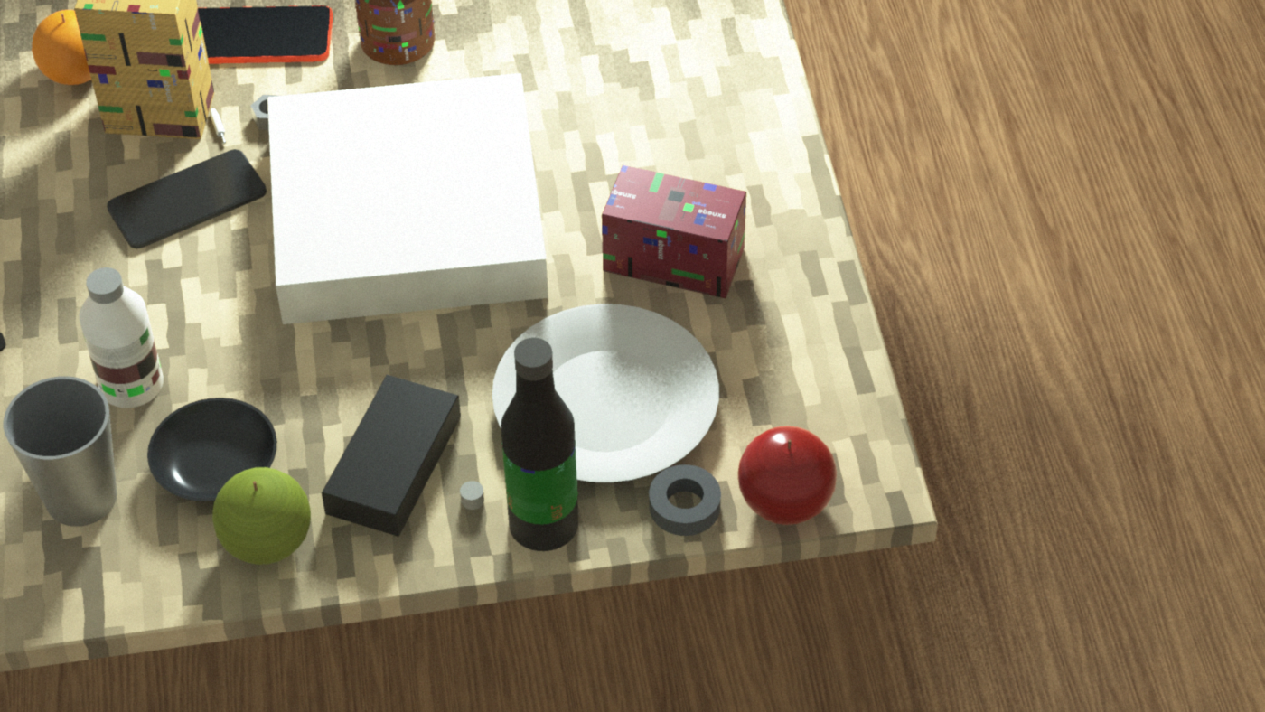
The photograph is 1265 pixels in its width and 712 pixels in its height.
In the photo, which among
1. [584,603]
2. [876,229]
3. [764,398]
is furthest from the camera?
[876,229]

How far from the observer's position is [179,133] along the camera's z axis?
2376 mm

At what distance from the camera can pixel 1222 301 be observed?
3059 mm

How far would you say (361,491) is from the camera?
2073mm

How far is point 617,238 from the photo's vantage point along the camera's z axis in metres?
2.228

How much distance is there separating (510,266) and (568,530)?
10.85 inches

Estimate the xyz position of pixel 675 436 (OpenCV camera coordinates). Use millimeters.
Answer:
(38, 71, 2133)

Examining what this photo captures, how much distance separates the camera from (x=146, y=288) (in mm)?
2261

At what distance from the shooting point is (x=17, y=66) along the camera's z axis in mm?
2447

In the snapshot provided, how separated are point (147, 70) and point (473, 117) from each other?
0.311 m

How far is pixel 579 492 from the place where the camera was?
2.110 metres

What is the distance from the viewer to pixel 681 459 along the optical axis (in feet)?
6.996

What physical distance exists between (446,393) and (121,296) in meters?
0.291

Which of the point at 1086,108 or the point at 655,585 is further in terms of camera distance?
the point at 1086,108

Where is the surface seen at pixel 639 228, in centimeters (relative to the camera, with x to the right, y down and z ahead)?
(0.6, -11.6, 220.7)

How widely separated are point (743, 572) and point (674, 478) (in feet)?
2.400

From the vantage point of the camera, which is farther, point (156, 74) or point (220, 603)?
point (156, 74)
